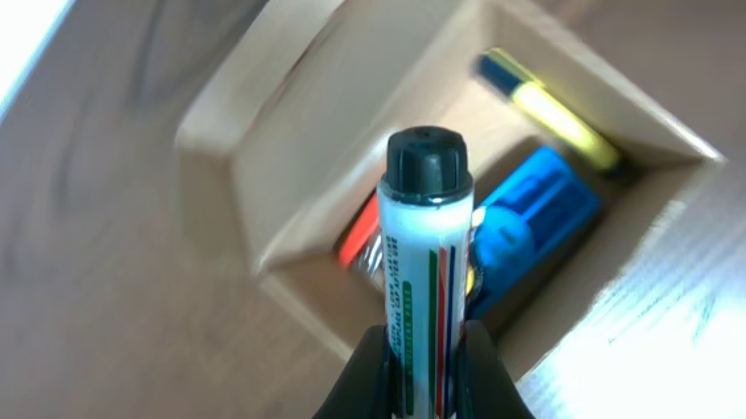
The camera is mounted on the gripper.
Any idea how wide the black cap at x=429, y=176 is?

1.2 cm

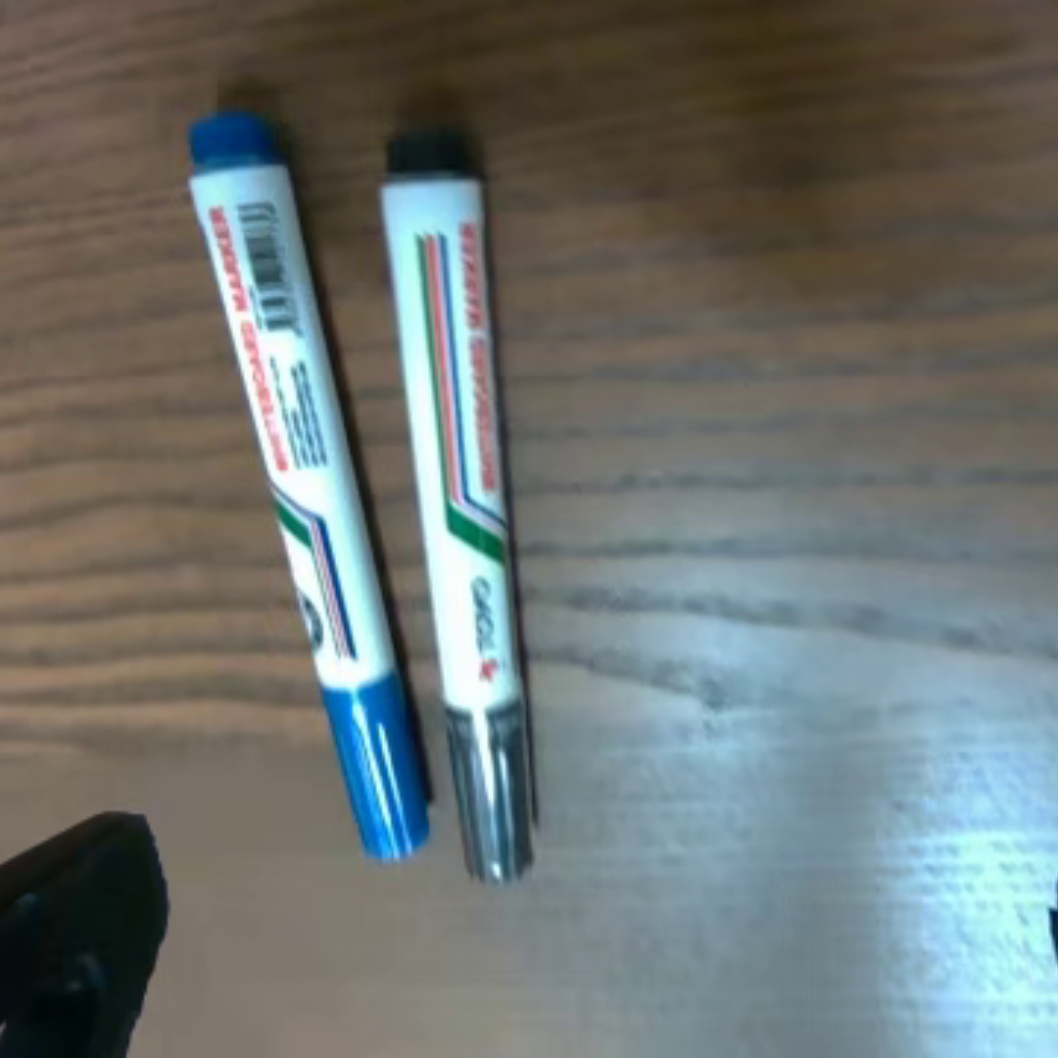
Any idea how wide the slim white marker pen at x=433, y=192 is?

1.5 cm

